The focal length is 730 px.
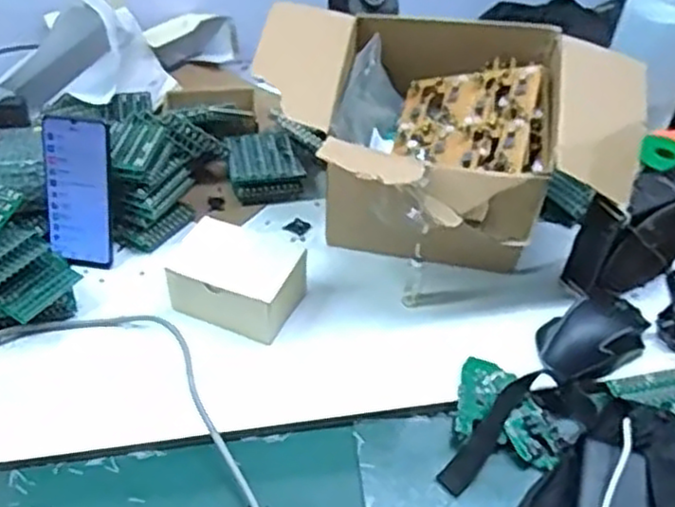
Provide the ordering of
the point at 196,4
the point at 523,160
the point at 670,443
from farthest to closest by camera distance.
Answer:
the point at 196,4, the point at 523,160, the point at 670,443

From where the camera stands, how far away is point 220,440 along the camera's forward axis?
2.096 ft

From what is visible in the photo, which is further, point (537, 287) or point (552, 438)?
point (537, 287)

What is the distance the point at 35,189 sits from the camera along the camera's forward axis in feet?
2.516

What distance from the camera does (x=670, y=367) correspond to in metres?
0.741

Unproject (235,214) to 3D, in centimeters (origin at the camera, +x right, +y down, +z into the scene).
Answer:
(-12.8, -4.6, 88.6)

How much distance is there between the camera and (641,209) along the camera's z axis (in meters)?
0.731

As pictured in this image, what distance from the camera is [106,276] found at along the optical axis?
2.566 feet

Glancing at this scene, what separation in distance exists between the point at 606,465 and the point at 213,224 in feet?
1.427

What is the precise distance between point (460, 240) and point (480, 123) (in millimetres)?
123

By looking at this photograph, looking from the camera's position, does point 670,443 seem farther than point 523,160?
No

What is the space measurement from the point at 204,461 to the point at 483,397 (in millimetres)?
265

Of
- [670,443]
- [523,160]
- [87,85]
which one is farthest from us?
[87,85]

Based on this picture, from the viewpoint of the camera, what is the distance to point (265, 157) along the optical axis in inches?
34.54

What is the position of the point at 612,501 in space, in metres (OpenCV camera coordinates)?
(0.219, 0.203, 0.609)

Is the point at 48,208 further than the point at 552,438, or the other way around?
the point at 48,208

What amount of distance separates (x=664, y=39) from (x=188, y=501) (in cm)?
74.6

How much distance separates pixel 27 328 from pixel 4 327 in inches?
0.92

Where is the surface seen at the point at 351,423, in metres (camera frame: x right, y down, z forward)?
(0.010, 0.160, 0.679)

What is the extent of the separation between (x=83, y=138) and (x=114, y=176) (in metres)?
0.050

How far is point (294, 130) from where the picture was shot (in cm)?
90.0

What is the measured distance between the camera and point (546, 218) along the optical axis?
2.895 feet

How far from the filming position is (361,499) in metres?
0.625
